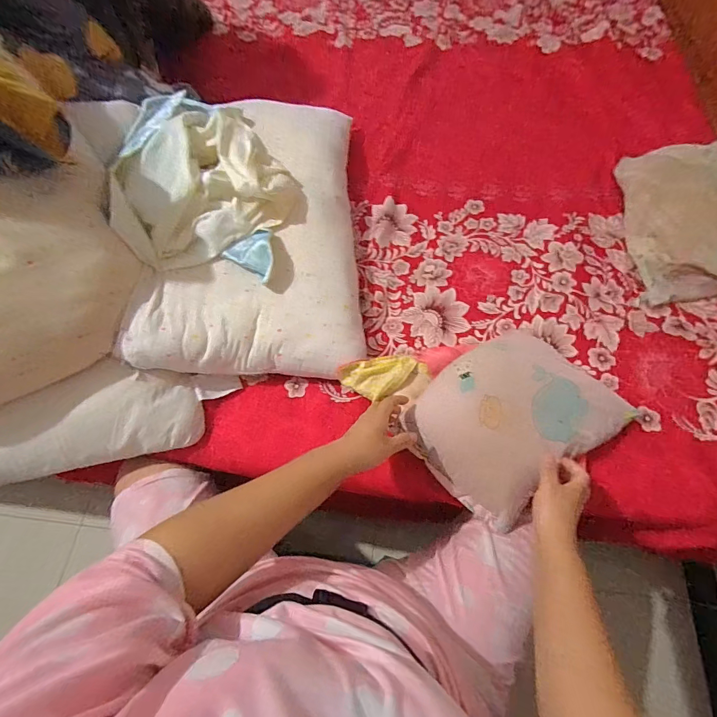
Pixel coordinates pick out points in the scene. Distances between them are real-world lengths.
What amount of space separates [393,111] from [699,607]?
1.392 meters

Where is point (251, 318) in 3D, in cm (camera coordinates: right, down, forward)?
(-17.4, -6.5, 63.8)

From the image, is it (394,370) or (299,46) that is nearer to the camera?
(394,370)

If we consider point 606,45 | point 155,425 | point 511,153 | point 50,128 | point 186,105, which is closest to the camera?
point 50,128

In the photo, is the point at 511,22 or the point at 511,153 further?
the point at 511,22

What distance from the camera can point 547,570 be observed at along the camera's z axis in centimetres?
43.7

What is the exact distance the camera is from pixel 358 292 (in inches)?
29.44

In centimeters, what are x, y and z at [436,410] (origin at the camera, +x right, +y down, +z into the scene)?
(11.4, 7.5, 57.1)

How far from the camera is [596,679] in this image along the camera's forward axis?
368mm

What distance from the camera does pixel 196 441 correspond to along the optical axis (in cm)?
64.6

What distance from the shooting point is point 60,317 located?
1.743 feet

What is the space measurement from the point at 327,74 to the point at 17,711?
1232 millimetres

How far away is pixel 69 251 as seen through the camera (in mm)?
526

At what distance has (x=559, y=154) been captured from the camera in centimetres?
89.5

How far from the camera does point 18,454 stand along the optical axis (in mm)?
610

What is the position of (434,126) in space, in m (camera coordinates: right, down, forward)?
(0.189, -0.573, 0.966)

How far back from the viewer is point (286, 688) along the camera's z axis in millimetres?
250

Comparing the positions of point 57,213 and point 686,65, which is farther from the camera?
point 686,65

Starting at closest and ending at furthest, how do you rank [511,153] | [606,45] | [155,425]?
1. [155,425]
2. [511,153]
3. [606,45]

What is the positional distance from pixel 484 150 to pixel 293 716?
1.047m

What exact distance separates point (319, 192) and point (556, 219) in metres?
0.497

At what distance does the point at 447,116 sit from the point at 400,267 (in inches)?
18.88

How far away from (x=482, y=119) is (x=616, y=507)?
903 millimetres
